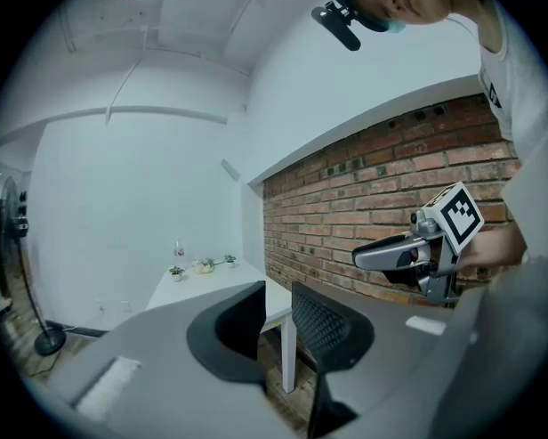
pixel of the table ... (215, 277)
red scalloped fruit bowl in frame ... N
